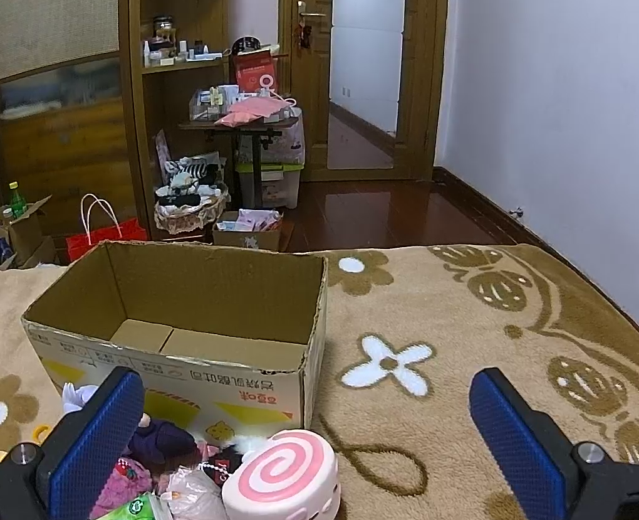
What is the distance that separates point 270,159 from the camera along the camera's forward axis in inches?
63.08

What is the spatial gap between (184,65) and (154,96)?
18.7 cm

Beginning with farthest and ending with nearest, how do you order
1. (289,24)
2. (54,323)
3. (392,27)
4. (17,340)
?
(392,27) > (289,24) > (17,340) > (54,323)

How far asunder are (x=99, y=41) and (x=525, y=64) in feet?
5.561

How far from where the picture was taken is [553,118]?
4.135 ft

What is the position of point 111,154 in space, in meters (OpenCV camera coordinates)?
(-0.815, -0.415, 1.327)

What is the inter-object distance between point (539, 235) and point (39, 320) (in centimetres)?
167.9

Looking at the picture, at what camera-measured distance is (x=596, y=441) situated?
0.868ft

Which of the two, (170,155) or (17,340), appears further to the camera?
(170,155)

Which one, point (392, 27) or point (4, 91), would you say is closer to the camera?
point (4, 91)

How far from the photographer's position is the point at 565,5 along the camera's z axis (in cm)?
101.8

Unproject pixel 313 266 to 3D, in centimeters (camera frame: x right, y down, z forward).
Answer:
(-0.5, 0.6, 35.0)

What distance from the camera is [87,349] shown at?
0.808 feet

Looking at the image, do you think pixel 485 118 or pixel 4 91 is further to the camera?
pixel 485 118

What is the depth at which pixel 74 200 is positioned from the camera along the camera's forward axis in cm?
137.3

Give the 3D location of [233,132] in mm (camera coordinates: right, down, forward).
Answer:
(-341, -507, 1458)

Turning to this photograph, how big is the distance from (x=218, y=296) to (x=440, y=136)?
6.841 ft

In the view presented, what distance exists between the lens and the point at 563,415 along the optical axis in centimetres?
29.6

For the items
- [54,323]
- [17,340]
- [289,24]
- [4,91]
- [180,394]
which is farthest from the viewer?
[289,24]

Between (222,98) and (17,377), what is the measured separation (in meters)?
1.188

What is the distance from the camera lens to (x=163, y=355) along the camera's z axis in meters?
0.233

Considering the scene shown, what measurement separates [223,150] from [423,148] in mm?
1181

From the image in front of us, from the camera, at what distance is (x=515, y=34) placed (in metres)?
1.353
